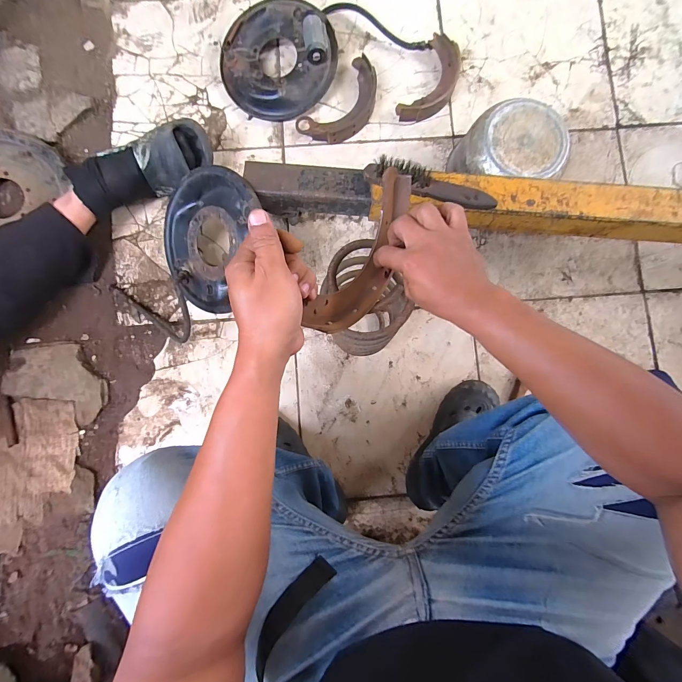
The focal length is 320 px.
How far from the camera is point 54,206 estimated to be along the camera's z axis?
61.2 centimetres

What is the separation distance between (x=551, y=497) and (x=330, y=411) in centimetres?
44.9

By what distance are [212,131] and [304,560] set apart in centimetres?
87.2

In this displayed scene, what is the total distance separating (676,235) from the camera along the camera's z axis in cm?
59.9

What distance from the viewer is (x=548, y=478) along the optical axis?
0.321 m

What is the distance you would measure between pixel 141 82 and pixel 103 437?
0.825 metres

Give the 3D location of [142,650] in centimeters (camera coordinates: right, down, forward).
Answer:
(-12.5, 19.5, 20.2)

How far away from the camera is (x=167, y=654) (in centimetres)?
20.0

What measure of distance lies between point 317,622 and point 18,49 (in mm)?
1277

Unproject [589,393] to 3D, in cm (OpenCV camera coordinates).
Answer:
(20.0, 4.2, 25.7)

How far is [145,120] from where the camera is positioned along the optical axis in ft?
2.472

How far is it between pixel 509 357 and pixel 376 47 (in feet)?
2.819

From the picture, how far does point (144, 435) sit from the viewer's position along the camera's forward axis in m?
0.697

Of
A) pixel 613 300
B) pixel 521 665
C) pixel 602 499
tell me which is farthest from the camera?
pixel 613 300

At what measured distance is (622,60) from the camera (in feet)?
2.504

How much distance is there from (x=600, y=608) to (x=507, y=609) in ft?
0.269

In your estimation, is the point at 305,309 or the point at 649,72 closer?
the point at 305,309

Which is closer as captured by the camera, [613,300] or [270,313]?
[270,313]

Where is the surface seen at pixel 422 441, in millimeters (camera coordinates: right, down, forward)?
(177, 218, 694)

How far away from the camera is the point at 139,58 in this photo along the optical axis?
0.760m

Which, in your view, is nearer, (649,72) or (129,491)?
(129,491)

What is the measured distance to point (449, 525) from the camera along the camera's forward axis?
0.356m

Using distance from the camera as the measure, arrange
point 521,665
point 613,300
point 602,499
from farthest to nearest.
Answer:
1. point 613,300
2. point 602,499
3. point 521,665
